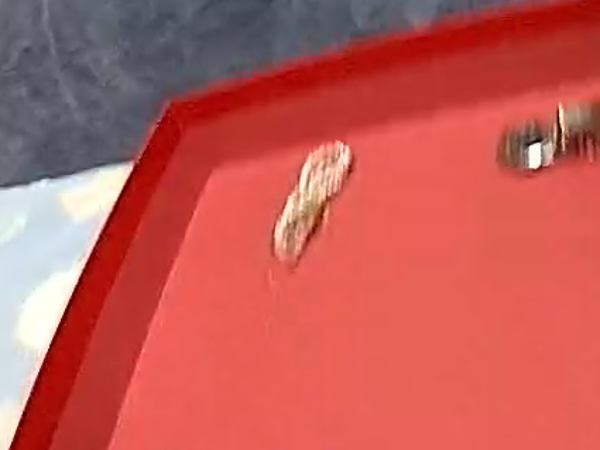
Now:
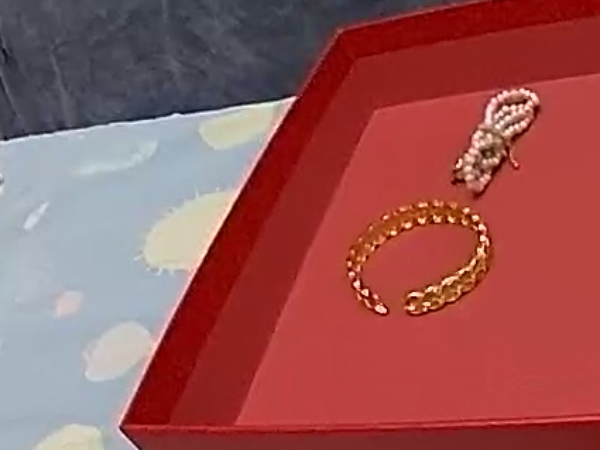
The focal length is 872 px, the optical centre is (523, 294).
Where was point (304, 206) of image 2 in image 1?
[141, 285]
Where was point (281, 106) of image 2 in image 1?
[122, 175]
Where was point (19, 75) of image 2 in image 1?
out of view
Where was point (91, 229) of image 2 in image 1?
out of view
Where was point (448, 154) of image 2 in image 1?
[270, 219]
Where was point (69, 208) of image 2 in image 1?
out of view
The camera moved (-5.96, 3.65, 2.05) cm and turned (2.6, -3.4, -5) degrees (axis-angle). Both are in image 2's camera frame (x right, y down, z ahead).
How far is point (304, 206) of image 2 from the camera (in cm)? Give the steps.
Match in image 1: (141, 285)
Lens distortion: too large to triangulate
Depth: about 36.7 cm
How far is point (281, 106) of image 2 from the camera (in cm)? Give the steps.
Match in image 1: (122, 175)
Lens distortion: too large to triangulate
Depth: about 46.7 cm
